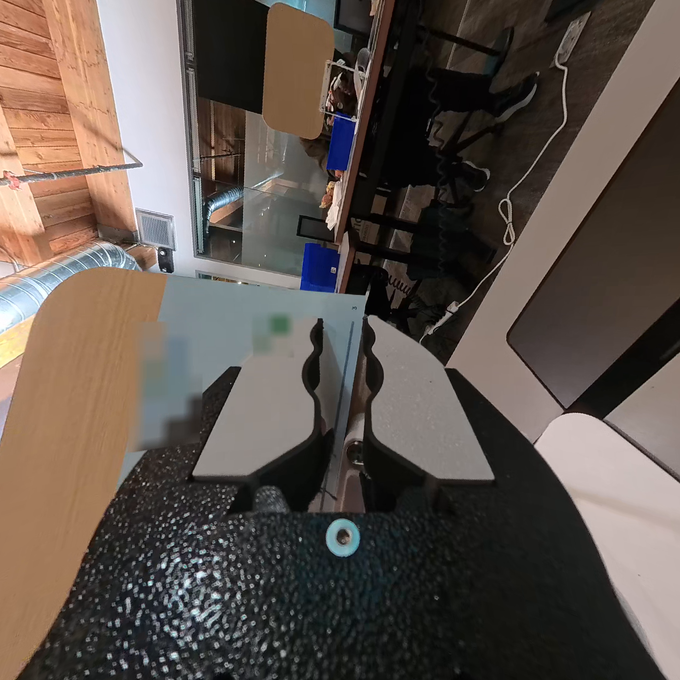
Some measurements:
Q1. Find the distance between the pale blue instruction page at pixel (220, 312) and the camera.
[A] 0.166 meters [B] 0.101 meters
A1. [A] 0.166 meters

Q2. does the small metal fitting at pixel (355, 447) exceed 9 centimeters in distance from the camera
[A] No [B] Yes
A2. [B] Yes

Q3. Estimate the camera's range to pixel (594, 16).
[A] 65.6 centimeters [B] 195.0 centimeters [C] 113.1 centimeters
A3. [C] 113.1 centimeters

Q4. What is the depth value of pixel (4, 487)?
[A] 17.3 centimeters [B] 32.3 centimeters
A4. [A] 17.3 centimeters

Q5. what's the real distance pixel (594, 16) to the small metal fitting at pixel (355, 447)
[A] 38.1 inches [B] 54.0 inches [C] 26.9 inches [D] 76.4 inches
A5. [D] 76.4 inches

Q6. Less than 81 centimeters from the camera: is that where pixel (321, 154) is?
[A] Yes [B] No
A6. [B] No

